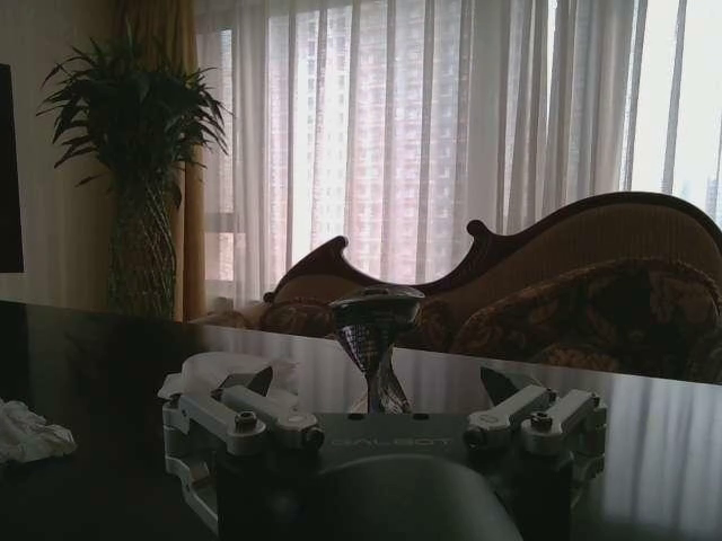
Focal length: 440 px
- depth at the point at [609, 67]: 2.00 m
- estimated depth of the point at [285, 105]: 2.50 m
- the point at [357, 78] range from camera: 2.35 m
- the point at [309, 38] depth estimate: 2.41 m
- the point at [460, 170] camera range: 2.21 m
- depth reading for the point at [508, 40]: 2.10 m
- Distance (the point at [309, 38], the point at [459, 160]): 1.08 m
